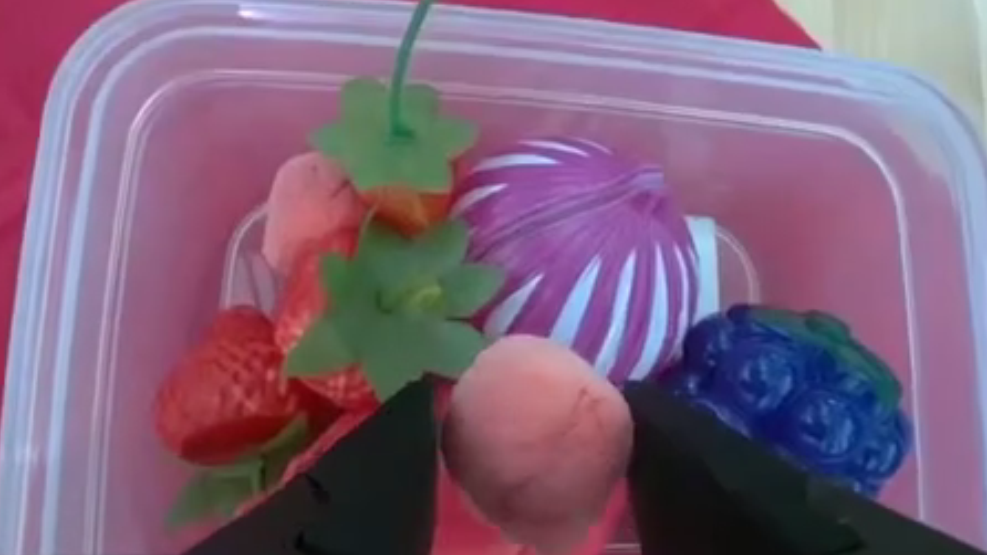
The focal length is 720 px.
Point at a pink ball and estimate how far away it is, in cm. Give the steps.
Pixel: (536, 445)
Opposite edges: (461, 380), (607, 496)
Span in pixels = sqrt((607 - 461)^2 + (496 - 380)^2) = 186 px
Actual span: about 2.5 cm
Depth = focal length * actual span / span in pixels = 720 * 2.5 / 186 = 9.7 cm
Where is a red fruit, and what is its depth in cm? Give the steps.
Pixel: (226, 399)
Opposite edges: (188, 353), (272, 437)
Span in pixels = sqrt((272 - 188)^2 + (437 - 353)^2) = 119 px
Actual span: about 2.2 cm
Depth = focal length * actual span / span in pixels = 720 * 2.2 / 119 = 13.3 cm
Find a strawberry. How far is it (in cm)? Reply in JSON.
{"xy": [344, 388], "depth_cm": 12.1}
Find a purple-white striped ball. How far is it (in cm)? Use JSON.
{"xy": [569, 213], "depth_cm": 13.2}
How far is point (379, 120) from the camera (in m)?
0.13
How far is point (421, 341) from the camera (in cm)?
12.3
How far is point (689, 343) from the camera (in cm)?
14.0
